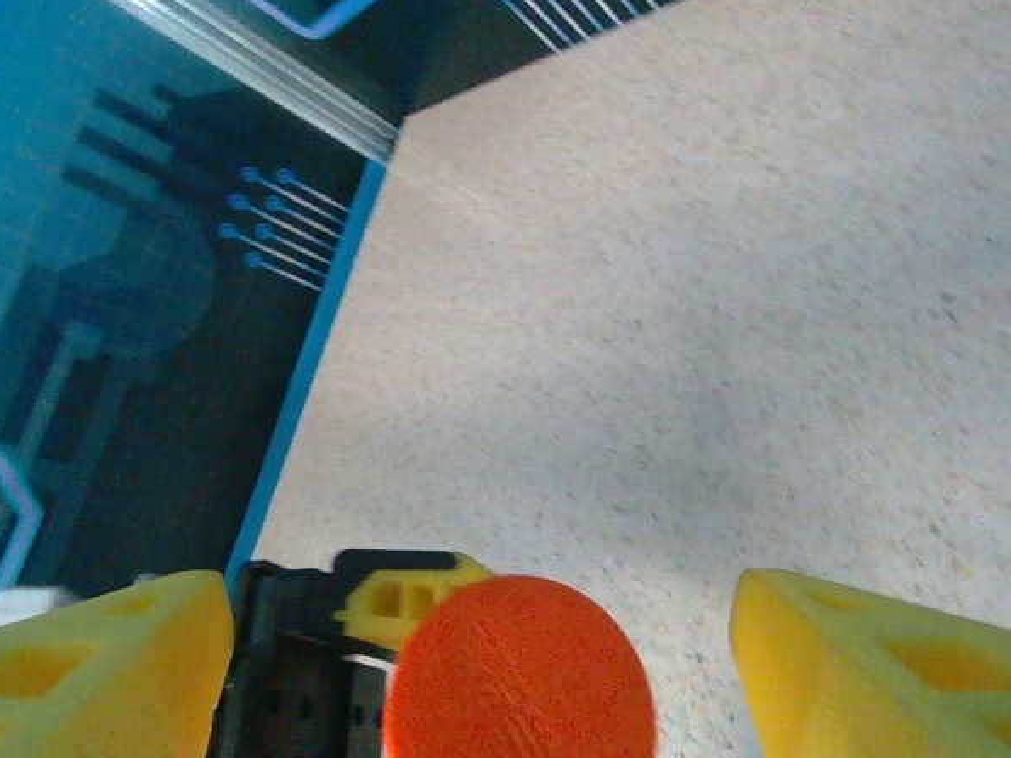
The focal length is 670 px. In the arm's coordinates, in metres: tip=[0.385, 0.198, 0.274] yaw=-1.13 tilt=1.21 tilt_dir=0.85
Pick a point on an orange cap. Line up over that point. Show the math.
Orange cap: at (519, 678)
Where the gripper would land: (988, 713)
Gap right in the image ≈ -0.022 m
Gap up in the image ≈ -0.005 m (measured parallel to the ground, though from here the point appears above the landing spot)
Image right, in the arm's axes = (cos(yaw), sin(yaw)) = (cos(-1.13), sin(-1.13)) = (0.427, -0.904)
Image up, in the arm's axes = (-sin(yaw), cos(yaw)) = (0.904, 0.427)
Move = gap right × image right + gap up × image up = -0.022 × (0.427, -0.904) + (-0.005) × (0.904, 0.427) = (-0.014, 0.018) m
New position = tip + move = (0.385, 0.198) + (-0.014, 0.018) = (0.371, 0.216) m
Length of the move = √((-0.014)² + 0.018²) = 0.023 m
Lined up before moving (within 0.02 m)? 0.023 ≥ 0.02, so no
